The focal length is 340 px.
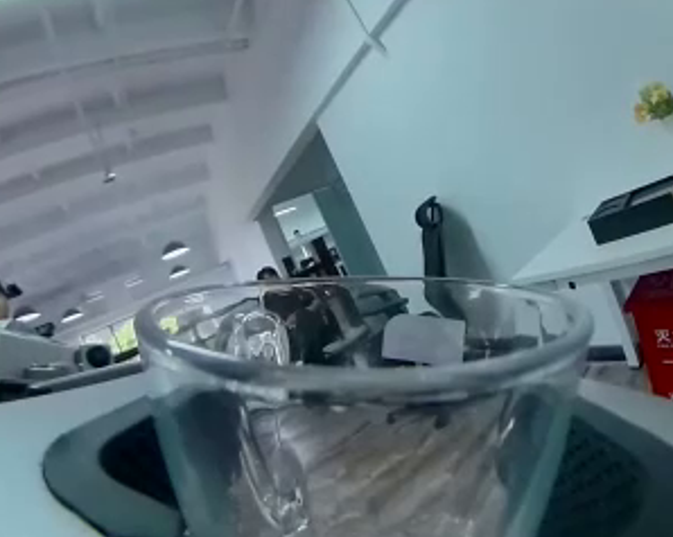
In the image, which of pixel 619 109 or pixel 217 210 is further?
pixel 217 210

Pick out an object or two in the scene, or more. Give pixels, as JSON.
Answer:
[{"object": "clear glass cup", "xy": [364, 495]}]

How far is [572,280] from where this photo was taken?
0.824 m

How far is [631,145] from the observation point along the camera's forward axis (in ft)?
2.987

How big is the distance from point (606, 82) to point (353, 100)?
155.6 cm

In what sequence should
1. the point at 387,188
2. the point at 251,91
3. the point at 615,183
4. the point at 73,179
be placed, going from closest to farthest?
the point at 615,183 → the point at 387,188 → the point at 251,91 → the point at 73,179

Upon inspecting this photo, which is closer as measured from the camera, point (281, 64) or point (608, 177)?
point (608, 177)

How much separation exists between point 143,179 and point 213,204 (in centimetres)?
132.1

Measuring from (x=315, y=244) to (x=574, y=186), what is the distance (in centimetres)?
309.1

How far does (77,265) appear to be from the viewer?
5230mm

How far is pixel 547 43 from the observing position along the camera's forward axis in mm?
954

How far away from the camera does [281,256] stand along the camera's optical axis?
528.4 centimetres

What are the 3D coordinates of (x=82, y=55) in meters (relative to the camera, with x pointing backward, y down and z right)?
(-2.125, -1.616, -2.154)

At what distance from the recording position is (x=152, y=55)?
2.460 m

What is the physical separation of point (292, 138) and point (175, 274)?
4.388 m

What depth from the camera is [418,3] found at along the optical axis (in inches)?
50.75

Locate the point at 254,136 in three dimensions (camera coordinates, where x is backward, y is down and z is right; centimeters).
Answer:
(-363.3, -146.3, -96.2)

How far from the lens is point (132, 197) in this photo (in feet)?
16.308
